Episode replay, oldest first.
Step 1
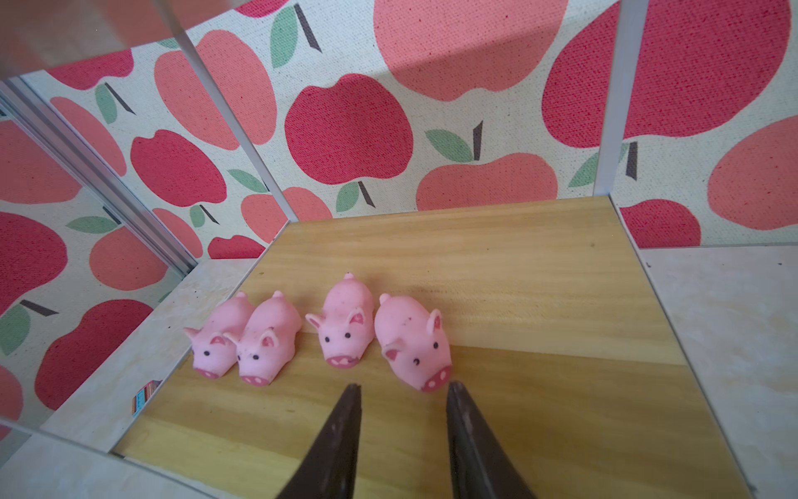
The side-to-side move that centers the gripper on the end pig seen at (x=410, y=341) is 0.005 metres right.
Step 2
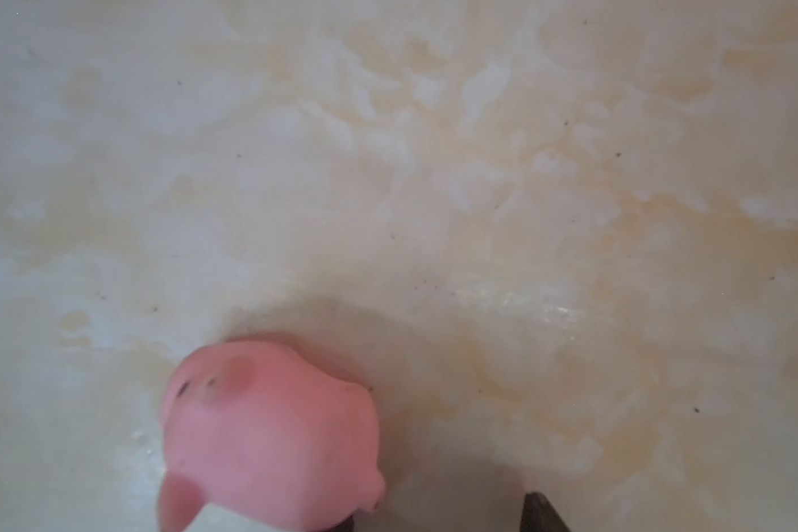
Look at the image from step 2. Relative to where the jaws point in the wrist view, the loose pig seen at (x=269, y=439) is 0.031 metres up.
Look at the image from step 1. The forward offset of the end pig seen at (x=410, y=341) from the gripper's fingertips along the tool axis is 0.034 metres.
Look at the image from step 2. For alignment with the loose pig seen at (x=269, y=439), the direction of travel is left.
